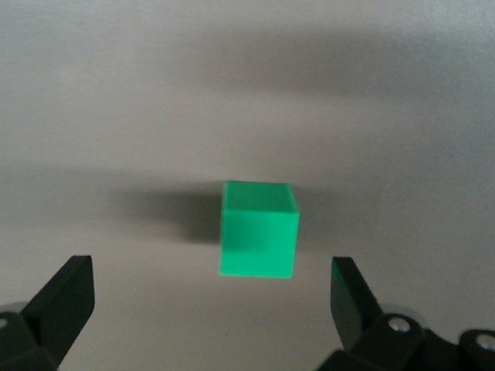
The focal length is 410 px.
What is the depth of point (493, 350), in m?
0.09
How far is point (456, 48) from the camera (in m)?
0.20
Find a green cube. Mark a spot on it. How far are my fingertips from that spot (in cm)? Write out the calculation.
Where the fingertips would meet: pixel (212, 283), depth ≈ 16.4 cm
Green cube: pixel (258, 229), depth ≈ 17.3 cm
Forward = object depth − fingertip depth = 17.3 − 16.4 = 0.9 cm
Right of the fingertips ≈ 1.9 cm
Down from the fingertips ≈ -2.0 cm
Total distance = √(forward² + right² + down²) = √(0.9² + 1.9² + (-2.0)²) = 2.9 cm
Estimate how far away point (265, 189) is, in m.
0.20
